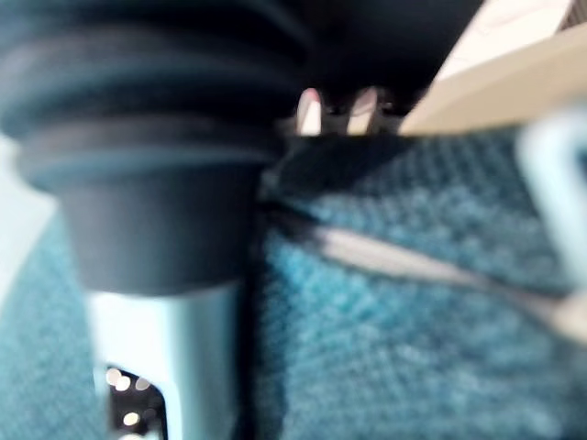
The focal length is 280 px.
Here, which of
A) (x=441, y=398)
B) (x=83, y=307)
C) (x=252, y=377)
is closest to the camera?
(x=441, y=398)

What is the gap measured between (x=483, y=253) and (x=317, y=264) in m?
0.03

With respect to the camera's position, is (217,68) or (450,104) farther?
(450,104)

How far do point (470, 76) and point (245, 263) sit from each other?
0.08 m

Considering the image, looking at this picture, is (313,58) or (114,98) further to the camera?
(313,58)

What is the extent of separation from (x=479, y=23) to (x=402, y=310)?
140 millimetres

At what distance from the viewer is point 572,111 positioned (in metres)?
0.04

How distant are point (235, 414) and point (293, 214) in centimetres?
5.3

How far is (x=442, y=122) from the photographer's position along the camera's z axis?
7.8cm

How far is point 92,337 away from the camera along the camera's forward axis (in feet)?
0.29

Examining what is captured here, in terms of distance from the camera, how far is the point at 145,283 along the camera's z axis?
0.06m

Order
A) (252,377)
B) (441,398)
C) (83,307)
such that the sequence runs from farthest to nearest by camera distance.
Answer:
1. (83,307)
2. (252,377)
3. (441,398)

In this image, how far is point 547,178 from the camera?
0.136 ft

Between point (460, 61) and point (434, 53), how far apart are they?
0.194 ft

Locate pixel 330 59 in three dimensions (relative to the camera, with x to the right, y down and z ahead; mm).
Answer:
(11, -41, 66)

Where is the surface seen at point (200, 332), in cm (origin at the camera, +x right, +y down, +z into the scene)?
(-2.2, 2.6, 7.0)

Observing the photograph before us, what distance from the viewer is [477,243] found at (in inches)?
1.62

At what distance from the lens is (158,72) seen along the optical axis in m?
0.04

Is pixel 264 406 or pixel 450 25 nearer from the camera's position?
pixel 264 406

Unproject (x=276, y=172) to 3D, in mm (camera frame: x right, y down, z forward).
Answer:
(-2, -13, 63)

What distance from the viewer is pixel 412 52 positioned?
82 mm

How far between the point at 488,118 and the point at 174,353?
103mm

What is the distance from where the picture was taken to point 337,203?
5.2 centimetres
